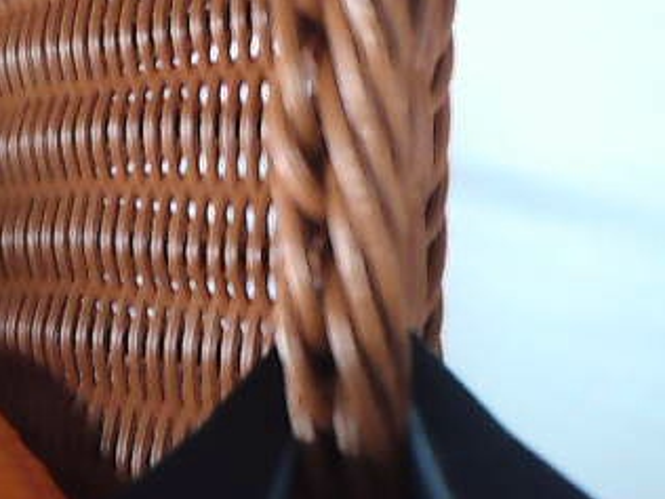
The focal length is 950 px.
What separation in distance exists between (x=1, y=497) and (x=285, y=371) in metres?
0.110

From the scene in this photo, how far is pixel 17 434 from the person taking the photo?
0.222 m

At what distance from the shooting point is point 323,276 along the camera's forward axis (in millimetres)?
101

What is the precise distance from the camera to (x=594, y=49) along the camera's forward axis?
11.73 inches

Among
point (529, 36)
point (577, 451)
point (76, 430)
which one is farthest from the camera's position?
point (529, 36)

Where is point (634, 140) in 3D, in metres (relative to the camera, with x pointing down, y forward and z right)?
(-0.033, 0.286, 0.092)

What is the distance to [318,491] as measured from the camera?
98mm

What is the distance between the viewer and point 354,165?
98 mm

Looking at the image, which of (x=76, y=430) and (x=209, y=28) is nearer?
(x=209, y=28)

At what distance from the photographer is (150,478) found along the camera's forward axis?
89 millimetres

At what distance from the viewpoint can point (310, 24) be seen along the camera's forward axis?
0.326 ft

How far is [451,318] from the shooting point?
1.028 feet

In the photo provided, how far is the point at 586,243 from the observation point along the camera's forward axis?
0.952ft

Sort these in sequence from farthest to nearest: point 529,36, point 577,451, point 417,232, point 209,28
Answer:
1. point 529,36
2. point 577,451
3. point 209,28
4. point 417,232

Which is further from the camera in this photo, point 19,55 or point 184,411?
point 19,55

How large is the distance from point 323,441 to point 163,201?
0.356 feet

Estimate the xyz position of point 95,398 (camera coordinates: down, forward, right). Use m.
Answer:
(0.032, 0.210, -0.051)

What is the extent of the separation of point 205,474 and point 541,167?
0.231 metres

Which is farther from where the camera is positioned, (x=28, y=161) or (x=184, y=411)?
(x=28, y=161)

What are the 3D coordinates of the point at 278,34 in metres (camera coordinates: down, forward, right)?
(-0.023, 0.100, -0.006)

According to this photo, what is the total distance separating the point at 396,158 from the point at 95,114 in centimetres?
12.7

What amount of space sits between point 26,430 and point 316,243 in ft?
0.487
